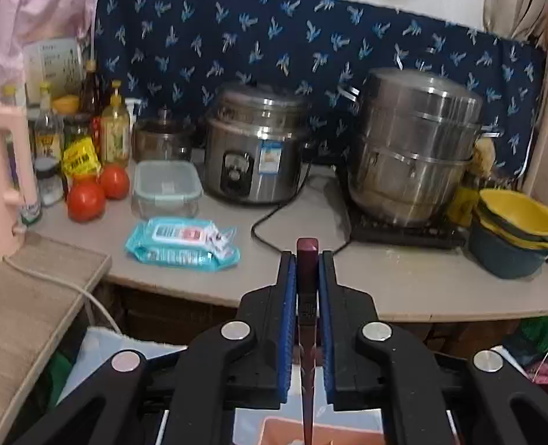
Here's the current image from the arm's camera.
In the actual world, pixel column 271, row 171 is how far from pixel column 405, row 187? Tell me briefly.
approx 296 mm
Looking at this photo, what's the depth of pixel column 405, row 187? Tell me briefly.
Estimated at 708 mm.
Work out how far pixel column 22, row 118 is from the camera's viewpoint. Tell me briefly.
Around 412 mm.
Let me know the depth of pixel column 440, row 65. Answer in a sentence.
I'd say 905 mm.
Could you estimate how far pixel column 101, row 315 is from the camera? Answer in a sentence.
I'd estimate 549 mm.
